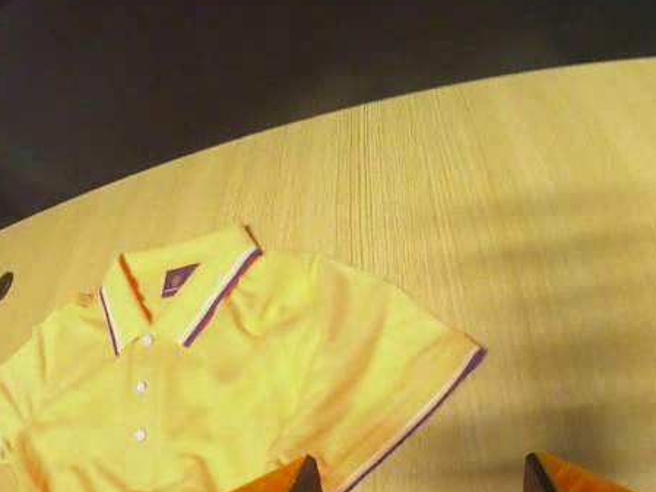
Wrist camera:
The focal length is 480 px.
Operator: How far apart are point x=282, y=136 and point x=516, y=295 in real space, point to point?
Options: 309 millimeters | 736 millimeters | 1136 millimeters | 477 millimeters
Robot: 309 millimeters
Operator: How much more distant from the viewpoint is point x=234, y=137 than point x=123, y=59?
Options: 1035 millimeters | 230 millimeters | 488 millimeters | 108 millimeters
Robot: 108 millimeters
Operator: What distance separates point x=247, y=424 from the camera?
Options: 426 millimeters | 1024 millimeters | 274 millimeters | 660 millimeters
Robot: 274 millimeters
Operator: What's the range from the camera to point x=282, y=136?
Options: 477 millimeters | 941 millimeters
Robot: 477 millimeters
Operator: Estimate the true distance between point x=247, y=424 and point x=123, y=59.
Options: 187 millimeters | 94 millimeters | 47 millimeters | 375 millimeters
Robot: 375 millimeters
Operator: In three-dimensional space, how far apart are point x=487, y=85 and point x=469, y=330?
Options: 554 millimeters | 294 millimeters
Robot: 294 millimeters
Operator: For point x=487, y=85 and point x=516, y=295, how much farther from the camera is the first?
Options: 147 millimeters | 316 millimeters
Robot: 147 millimeters
